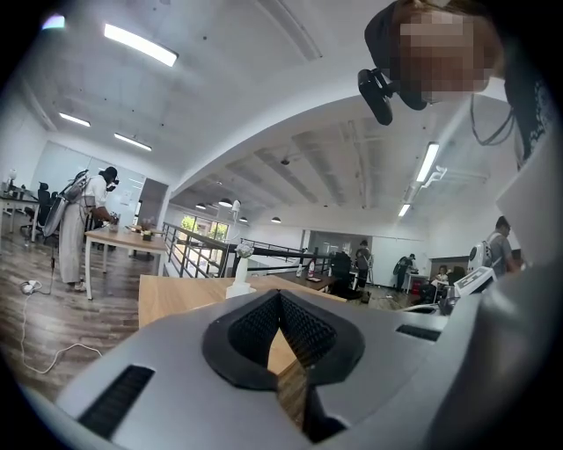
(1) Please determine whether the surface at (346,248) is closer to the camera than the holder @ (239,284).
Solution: nope
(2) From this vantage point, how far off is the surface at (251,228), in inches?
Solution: 274.4 inches
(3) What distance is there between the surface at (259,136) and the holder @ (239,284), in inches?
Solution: 54.3 inches
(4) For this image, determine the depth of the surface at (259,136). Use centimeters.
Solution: 124.0 centimeters
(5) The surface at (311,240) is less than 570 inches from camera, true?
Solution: yep
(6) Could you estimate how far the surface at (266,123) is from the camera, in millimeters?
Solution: 1167 millimeters
